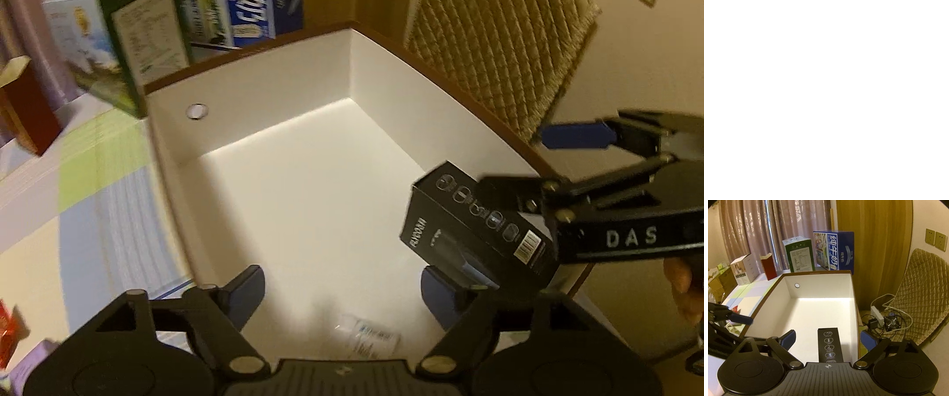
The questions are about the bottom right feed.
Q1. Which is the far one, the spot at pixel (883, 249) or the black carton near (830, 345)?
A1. The spot at pixel (883, 249).

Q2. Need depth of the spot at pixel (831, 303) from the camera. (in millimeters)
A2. Around 402 millimeters.

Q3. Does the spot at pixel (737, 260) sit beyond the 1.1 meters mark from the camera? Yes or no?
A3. No.

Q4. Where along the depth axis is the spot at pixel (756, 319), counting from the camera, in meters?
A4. Around 0.240 meters.

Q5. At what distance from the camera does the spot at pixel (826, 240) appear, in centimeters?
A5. Around 47.9 centimeters.

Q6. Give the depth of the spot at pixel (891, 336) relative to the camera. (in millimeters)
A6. Around 603 millimeters.

